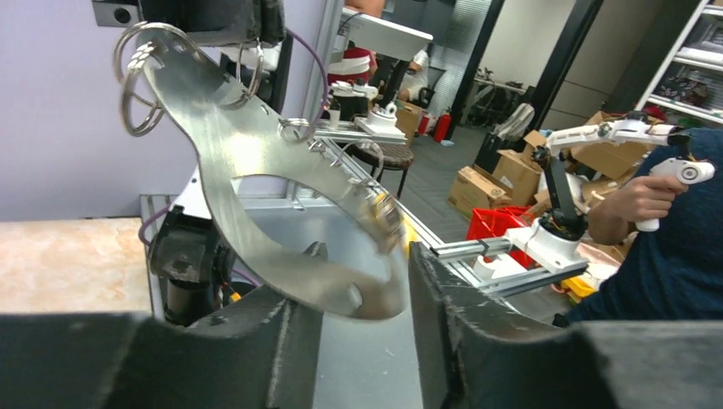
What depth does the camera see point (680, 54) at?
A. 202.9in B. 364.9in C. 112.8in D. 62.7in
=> C.
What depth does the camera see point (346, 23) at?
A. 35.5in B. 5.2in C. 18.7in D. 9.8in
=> A.
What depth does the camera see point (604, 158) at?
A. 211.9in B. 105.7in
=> B.
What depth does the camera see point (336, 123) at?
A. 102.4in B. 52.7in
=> B.
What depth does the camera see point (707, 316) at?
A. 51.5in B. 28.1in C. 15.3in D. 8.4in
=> B.
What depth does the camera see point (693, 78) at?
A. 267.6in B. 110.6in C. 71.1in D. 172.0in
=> B.
